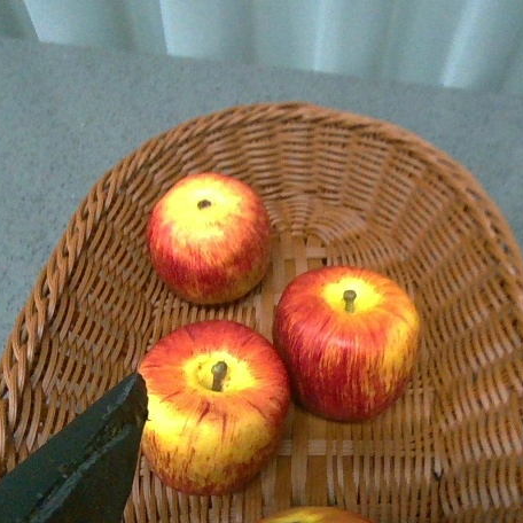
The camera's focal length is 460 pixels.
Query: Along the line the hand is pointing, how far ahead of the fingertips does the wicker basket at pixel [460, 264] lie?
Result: Roughly 158 millimetres.
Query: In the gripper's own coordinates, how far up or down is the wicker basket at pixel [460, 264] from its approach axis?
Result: 54 millimetres down.
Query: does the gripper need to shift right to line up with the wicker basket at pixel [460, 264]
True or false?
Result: True.
